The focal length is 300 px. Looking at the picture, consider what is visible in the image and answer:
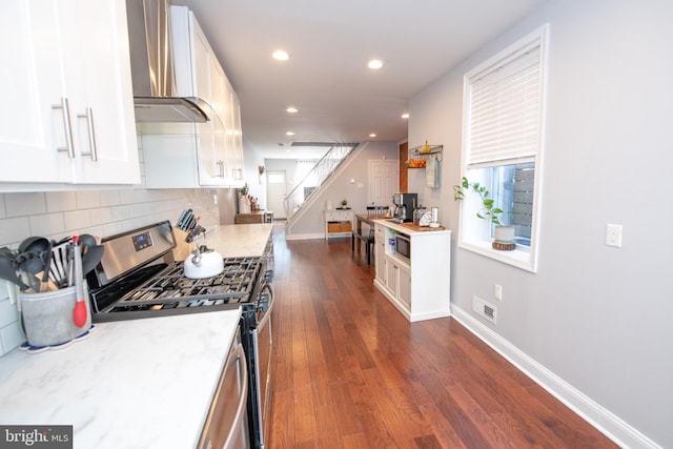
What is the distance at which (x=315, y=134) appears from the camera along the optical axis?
21.7 ft

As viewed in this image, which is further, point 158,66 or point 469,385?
point 469,385

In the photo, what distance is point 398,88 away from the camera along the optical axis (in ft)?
11.6

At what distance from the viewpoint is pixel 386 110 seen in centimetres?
456

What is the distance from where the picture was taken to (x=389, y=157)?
7.88 meters

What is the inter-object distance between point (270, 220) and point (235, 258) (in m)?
5.58

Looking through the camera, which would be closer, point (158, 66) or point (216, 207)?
point (158, 66)

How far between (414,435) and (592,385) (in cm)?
110

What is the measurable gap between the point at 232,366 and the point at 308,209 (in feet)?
22.8

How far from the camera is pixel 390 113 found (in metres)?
4.70

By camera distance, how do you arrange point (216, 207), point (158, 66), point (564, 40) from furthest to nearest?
point (216, 207)
point (564, 40)
point (158, 66)

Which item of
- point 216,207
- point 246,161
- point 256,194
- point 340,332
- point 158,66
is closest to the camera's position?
point 158,66

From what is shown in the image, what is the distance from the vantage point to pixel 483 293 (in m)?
2.67

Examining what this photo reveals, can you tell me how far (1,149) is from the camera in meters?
0.56

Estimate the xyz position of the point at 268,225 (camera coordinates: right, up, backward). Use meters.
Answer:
(-0.88, -0.01, -3.90)

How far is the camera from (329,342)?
2.70 m

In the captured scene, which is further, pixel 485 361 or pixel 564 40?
pixel 485 361

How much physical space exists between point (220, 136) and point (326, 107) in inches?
95.0

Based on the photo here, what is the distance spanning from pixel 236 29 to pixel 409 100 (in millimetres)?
2454

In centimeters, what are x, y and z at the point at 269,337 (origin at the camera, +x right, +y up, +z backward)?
(-42, -70, -188)

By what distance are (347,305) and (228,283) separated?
223cm

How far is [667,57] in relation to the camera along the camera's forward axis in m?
1.39

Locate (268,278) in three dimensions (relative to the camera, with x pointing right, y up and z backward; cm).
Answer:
(-49, -39, -217)
